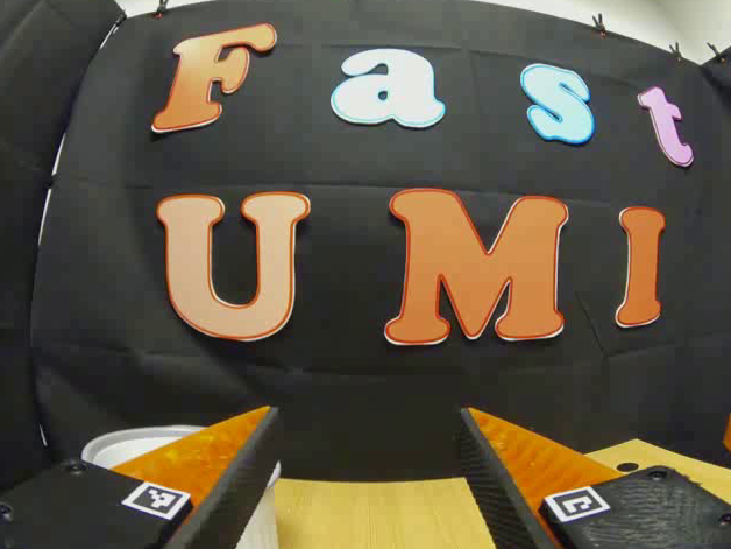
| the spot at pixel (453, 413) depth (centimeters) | 62.1 |
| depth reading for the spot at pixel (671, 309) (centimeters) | 63.7 |
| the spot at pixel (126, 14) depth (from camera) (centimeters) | 63.4 |
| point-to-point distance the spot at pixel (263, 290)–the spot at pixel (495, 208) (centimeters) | 42.6 |
